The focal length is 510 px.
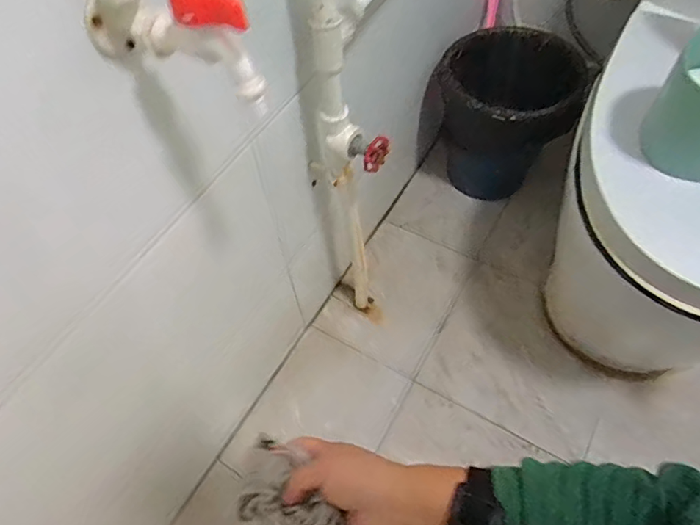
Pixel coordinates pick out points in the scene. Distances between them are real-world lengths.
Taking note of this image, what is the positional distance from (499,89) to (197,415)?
2.800ft

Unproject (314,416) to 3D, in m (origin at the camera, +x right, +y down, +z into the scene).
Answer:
(-0.064, 0.270, 0.894)

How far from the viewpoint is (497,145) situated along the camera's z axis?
3.864ft

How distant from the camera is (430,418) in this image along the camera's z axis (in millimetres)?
904

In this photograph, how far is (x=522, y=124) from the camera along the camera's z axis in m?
1.089

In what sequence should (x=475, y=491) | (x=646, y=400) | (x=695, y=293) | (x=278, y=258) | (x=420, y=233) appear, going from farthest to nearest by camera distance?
(x=420, y=233)
(x=646, y=400)
(x=278, y=258)
(x=695, y=293)
(x=475, y=491)

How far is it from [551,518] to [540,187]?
0.954 m

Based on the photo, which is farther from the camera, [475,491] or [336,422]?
[336,422]

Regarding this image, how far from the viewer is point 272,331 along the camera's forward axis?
0.872 meters

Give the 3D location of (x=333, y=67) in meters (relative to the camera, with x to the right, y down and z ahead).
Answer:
(-0.018, -0.218, 0.555)

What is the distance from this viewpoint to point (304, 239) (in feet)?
2.663

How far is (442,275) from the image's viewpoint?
3.373 ft

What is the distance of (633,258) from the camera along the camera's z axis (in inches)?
22.53

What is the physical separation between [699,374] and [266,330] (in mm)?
711

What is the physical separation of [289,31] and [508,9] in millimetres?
719

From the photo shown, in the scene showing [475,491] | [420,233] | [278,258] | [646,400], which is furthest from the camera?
[420,233]

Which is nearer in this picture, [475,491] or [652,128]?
[475,491]

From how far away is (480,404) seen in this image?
905 mm

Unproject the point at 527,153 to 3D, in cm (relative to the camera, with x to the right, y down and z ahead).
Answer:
(39.7, -24.4, 115.1)

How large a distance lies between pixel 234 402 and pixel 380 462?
508 mm

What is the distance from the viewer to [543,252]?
99.9cm

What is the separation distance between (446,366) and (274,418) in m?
0.325

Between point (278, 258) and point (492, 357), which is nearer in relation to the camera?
point (278, 258)
